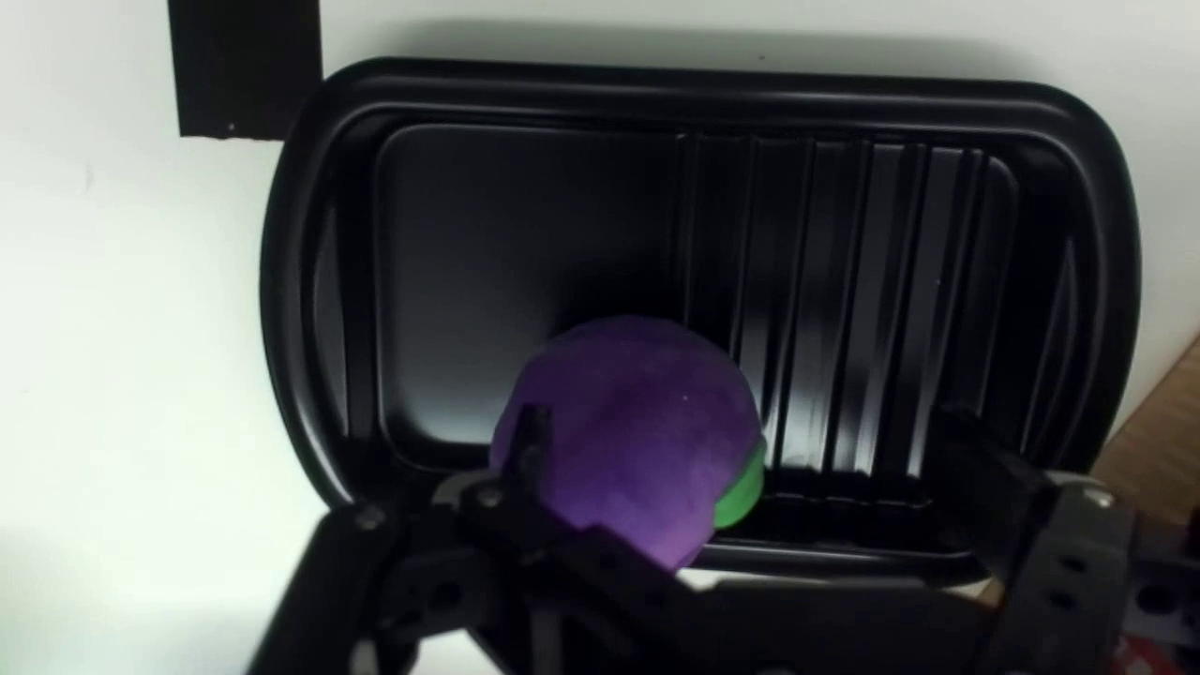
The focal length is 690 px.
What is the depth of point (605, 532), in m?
0.10
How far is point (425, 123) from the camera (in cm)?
22.2
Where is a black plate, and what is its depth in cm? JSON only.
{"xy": [873, 226], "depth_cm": 22.1}
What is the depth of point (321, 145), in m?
0.20
